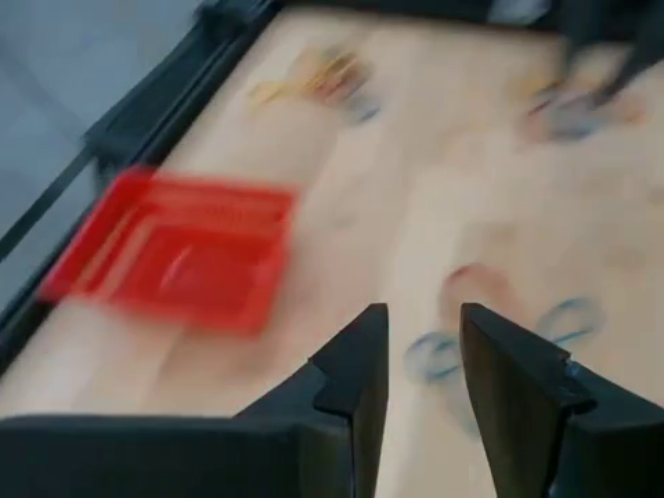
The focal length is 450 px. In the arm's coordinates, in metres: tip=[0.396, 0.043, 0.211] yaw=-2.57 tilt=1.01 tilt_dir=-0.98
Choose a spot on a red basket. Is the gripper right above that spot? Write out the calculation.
Red basket: pixel (176, 255)
Going straight down, the gripper lands at: (410, 491)
Error right in the picture ~ -0.193 m
Error up in the picture ~ 0.177 m
Picture right, in the arm's axes = (cos(yaw), sin(yaw)) = (cos(-2.57), sin(-2.57)) = (-0.841, -0.541)
Picture up, in the arm's axes = (-sin(yaw), cos(yaw)) = (0.541, -0.841)
Move = error right * picture right + error up * picture up = -0.193 * (-0.841, -0.541) + 0.177 * (0.541, -0.841) = (0.258, -0.044) m
Goal = tip + move = (0.396, 0.043) + (0.258, -0.044) = (0.654, -0.001) m
Length of the move = sqrt(0.258**2 + (-0.044)**2) = 0.262 m
Lined up (within 0.02 m)? 0.262 >= 0.02, so no
